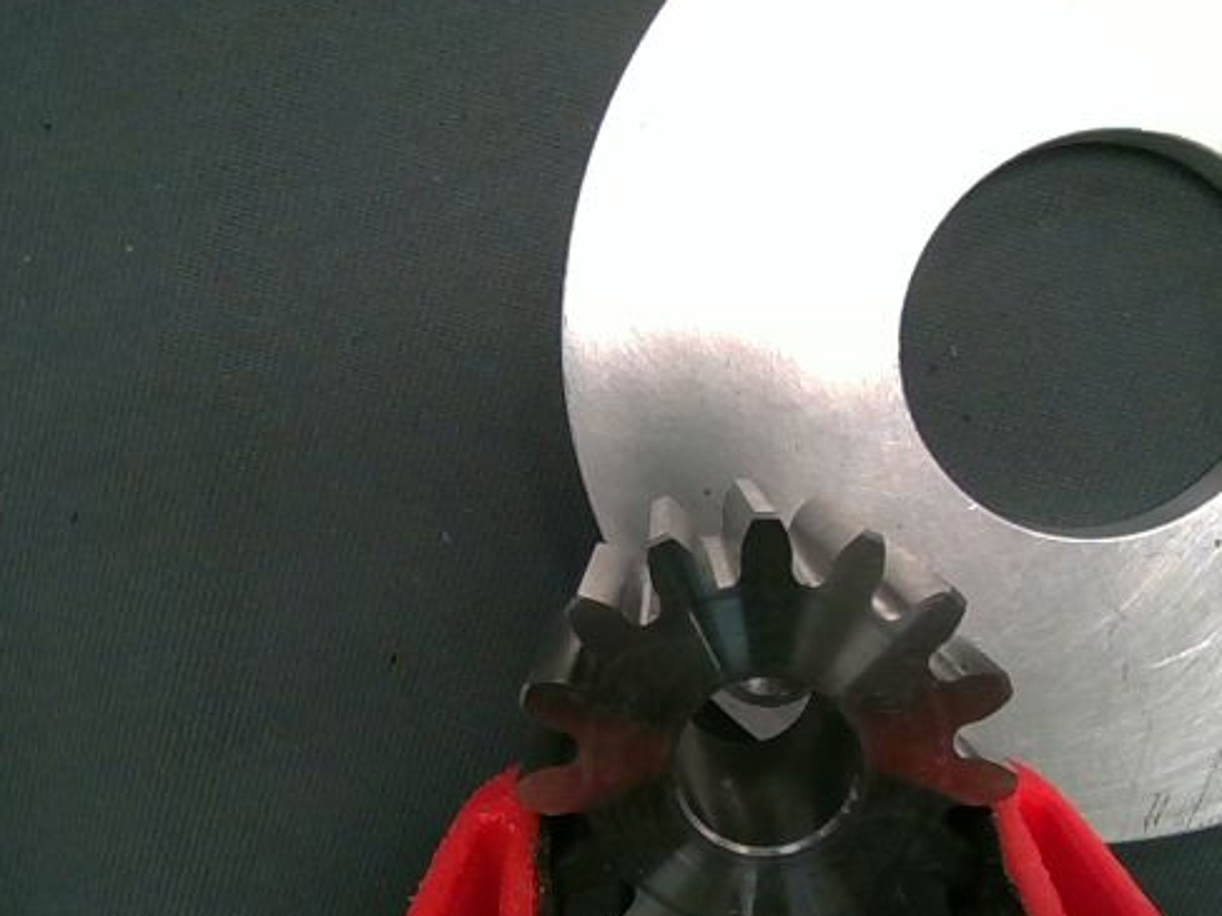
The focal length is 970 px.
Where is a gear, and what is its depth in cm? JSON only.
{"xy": [819, 721], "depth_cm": 8.6}
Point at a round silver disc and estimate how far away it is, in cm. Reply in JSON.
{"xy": [1215, 656], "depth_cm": 13.3}
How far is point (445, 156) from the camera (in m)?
0.131
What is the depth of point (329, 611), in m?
0.144
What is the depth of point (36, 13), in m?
0.132
